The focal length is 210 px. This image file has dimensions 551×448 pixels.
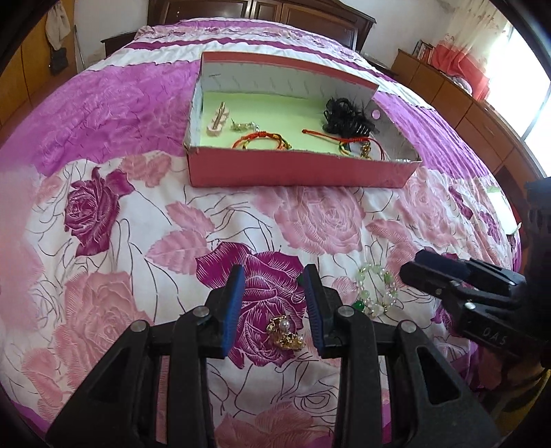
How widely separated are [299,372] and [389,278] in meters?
0.11

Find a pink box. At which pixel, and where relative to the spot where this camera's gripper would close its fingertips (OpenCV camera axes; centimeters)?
[295,170], offset (2.2, -7.9, 5.4)

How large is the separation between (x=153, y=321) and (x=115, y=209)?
95 mm

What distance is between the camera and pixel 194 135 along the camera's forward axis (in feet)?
0.60

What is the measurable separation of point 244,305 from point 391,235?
0.16 m

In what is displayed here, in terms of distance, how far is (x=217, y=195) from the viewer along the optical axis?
0.18 meters

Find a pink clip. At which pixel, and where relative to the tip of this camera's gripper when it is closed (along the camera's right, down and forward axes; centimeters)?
[218,119], offset (-6.6, -16.0, 10.4)

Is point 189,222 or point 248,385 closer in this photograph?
point 248,385

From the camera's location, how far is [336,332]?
0.07m

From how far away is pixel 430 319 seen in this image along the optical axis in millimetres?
140

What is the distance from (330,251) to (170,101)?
0.960ft

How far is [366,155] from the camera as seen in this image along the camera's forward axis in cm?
26.4

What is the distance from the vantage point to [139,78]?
0.998 ft

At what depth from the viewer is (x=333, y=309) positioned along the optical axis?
0.261 ft

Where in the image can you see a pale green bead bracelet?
(377, 289)

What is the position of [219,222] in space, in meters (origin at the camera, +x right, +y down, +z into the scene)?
(-0.041, 0.002, 0.165)

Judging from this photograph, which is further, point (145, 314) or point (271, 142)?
point (271, 142)

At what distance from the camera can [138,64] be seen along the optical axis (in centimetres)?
35.6

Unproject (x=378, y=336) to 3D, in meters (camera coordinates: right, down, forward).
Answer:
(0.041, 0.045, 0.065)

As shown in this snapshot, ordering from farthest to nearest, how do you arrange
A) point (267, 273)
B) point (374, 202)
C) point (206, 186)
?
point (374, 202) → point (206, 186) → point (267, 273)

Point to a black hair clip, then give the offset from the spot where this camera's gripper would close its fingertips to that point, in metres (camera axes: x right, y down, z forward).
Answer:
(348, 116), offset (0.106, -0.177, 0.123)
